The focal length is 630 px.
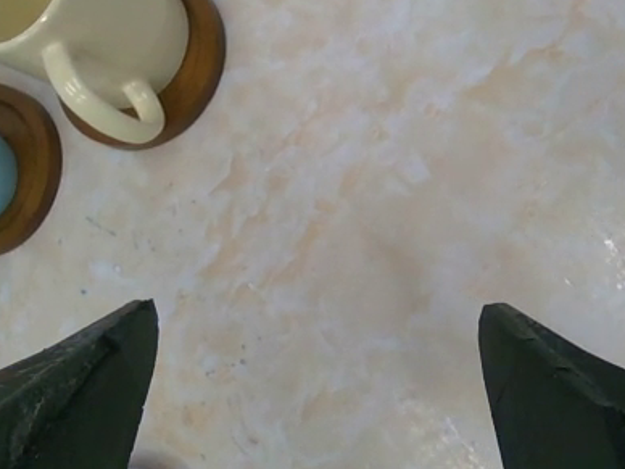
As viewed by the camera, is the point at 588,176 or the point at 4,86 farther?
the point at 4,86

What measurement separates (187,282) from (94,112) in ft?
0.350

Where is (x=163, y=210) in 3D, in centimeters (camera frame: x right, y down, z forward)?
(-8.3, -1.4, 35.8)

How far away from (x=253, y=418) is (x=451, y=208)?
0.479ft

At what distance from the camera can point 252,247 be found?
13.26 inches

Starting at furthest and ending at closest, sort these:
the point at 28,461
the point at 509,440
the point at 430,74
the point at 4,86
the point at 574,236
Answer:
the point at 4,86 → the point at 430,74 → the point at 574,236 → the point at 509,440 → the point at 28,461

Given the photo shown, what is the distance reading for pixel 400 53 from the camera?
0.323 m

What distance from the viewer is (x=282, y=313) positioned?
0.327 meters

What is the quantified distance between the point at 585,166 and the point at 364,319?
12.7 cm

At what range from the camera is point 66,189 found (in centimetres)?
38.1

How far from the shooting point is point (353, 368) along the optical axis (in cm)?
31.1

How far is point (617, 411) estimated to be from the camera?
0.264 feet

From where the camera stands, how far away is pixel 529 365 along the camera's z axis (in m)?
0.111

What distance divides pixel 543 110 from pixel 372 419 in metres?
0.169

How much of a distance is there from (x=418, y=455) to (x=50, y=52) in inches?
9.70

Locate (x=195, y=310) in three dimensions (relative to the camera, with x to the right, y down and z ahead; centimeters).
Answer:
(-6.3, 4.1, 34.3)

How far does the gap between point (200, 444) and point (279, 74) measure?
0.201 metres

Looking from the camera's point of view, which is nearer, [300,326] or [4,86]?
[300,326]

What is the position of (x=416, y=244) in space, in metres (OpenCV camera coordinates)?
(0.051, 0.005, 0.308)

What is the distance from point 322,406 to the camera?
1.029ft

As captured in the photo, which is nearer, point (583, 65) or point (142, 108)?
point (583, 65)

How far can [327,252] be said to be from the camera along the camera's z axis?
0.322 meters

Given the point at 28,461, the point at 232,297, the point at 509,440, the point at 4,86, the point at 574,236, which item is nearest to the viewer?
the point at 28,461
